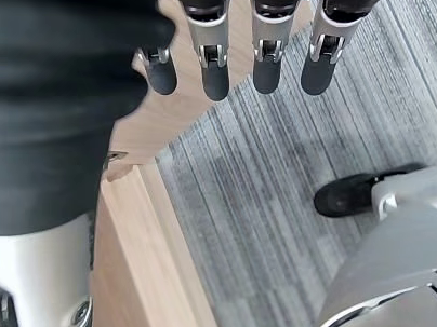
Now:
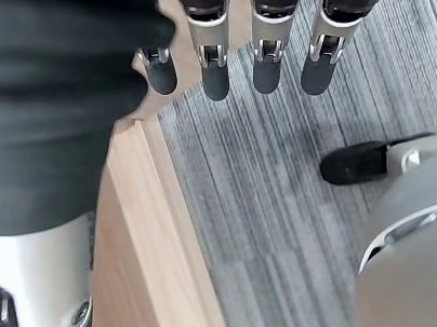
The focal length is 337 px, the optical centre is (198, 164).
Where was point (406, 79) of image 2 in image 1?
[388, 112]
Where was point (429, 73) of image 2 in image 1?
[410, 106]
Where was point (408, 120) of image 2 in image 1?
[394, 151]
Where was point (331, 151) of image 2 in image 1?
[323, 185]
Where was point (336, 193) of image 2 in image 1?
[332, 225]
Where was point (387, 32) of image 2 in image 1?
[366, 70]
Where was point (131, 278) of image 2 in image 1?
[135, 320]
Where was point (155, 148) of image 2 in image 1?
[152, 189]
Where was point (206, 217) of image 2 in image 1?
[206, 254]
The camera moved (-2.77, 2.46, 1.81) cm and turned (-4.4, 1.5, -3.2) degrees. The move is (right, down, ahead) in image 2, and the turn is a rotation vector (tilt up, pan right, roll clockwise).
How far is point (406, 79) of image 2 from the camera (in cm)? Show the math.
Same point in image 1: (388, 112)
Lens distortion: small
With the camera's turn undone = (388, 112) rotated by (4.4, -1.5, 3.2) degrees = (382, 97)
Disparity in x = 382 - 406 = -24 px
Pixels from centre = 382 - 198 = 184 px
Depth = (focal length × move right - pixels from centre × move ahead) / disparity = (337 × (-2.77) - 184 × 1.81) / (-24) = (-933.49 - 333.04) / (-24) = -1266.53 / (-24) = 52.8 cm
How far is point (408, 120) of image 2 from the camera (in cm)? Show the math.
Same point in image 1: (394, 151)
Lens distortion: small
With the camera's turn undone = (394, 151) rotated by (4.4, -1.5, 3.2) degrees = (384, 136)
Disparity in x = 384 - 408 = -24 px
Pixels from centre = 384 - 198 = 186 px
Depth = (focal length × move right - pixels from centre × move ahead) / disparity = (337 × (-2.77) - 186 × 1.81) / (-24) = (-933.49 - 336.66) / (-24) = -1270.15 / (-24) = 52.9 cm
